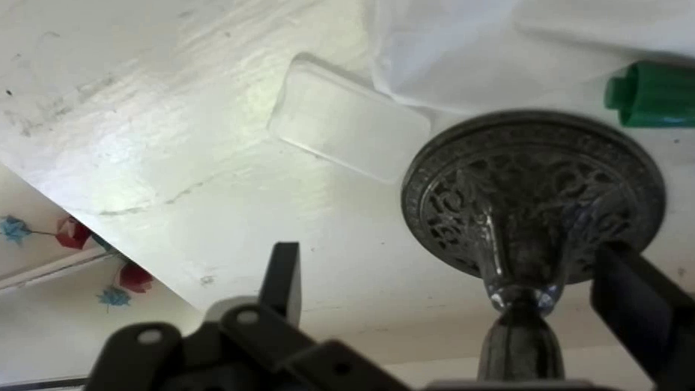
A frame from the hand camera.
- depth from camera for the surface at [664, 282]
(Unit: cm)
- Approximately 13.2 cm
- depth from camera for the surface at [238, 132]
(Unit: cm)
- Approximately 21.5 cm
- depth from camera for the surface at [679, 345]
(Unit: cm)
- Approximately 9.8 cm
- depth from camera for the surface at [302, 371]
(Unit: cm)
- Approximately 9.1 cm
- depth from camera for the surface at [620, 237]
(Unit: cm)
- Approximately 19.7 cm
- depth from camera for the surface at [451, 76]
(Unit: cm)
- Approximately 16.0 cm
